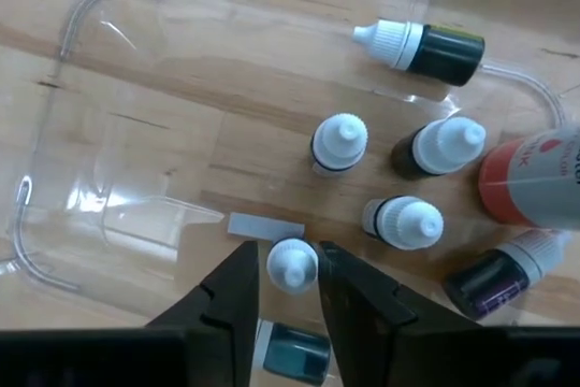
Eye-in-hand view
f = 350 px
Relative to where the jaws point in the wrist view, the dark green bottle @ x=424, y=47 is 6.2cm up.
Relative to the gripper, the bigger red bottle @ x=542, y=176 is on the right.
Counting only the direction the gripper points, the dark green bottle @ x=424, y=47 is ahead of the jaw tips by 4.9cm.
The Euclidean distance from the gripper fingertips to the small white-capped bottle @ x=291, y=264 is 0.4cm.
For the fingertips to be even with the bigger red bottle @ x=542, y=176, the arm must advance 0.7cm.
In the photo, the dark green bottle @ x=424, y=47 is found to the right of the gripper.
